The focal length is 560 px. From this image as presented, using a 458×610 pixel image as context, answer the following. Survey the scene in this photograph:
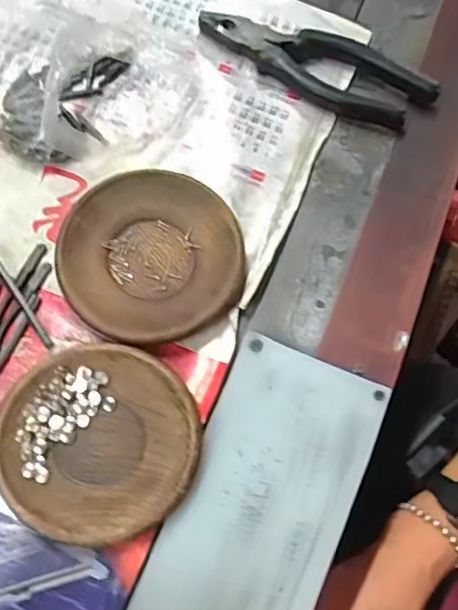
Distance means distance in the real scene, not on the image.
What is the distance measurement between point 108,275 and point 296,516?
186mm

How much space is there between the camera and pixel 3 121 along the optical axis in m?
0.399

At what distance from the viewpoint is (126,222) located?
37.1 centimetres

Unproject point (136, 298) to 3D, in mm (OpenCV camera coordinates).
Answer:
(-58, -4, 355)

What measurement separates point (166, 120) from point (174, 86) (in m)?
0.030

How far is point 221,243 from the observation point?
364 mm

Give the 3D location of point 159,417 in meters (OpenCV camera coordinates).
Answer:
(-0.041, 0.066, 0.326)

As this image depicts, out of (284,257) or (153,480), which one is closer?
(153,480)

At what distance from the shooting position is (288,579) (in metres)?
0.306

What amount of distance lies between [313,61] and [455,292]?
437 millimetres

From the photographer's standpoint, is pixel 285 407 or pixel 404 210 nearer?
pixel 285 407

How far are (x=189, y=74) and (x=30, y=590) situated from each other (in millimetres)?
350

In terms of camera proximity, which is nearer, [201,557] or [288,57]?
[201,557]

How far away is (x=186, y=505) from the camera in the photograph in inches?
12.22

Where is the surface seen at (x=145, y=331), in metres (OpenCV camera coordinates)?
(-0.051, 0.016, 0.341)

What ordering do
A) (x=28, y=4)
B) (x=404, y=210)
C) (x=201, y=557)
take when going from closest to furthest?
1. (x=201, y=557)
2. (x=404, y=210)
3. (x=28, y=4)

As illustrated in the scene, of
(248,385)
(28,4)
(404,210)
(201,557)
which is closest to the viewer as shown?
(201,557)

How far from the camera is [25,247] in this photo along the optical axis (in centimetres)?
36.9

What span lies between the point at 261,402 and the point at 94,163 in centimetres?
19.7

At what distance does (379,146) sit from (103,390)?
253mm

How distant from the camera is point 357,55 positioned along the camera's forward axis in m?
0.419

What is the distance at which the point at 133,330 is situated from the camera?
1.116 ft

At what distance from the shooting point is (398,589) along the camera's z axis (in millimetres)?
357
